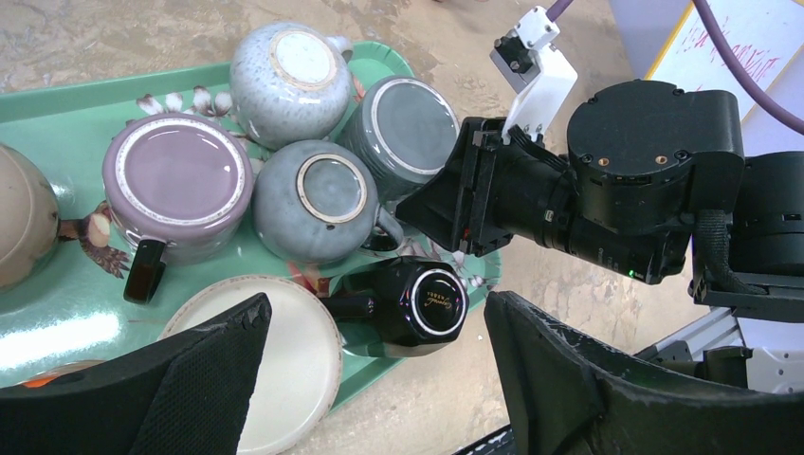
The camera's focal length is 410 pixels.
Gripper's leading side when heading for the speckled pale mug near x=288, y=73, camera view: right or left?
(1) right
(2) left
-> 2
Swiping the lilac mug near x=176, y=166 toward the gripper: left or right, from the camera's view?
(1) right
(2) left
-> 1
To shift a zoomed-in viewing window from the black mug near x=397, y=303 over to the lilac mug near x=176, y=166, would the window move left or right?
(1) right
(2) left
-> 2
Does the green flowered tray near x=71, y=321 appear somewhere other than left of the photo's centre?
(1) yes
(2) no
-> 2
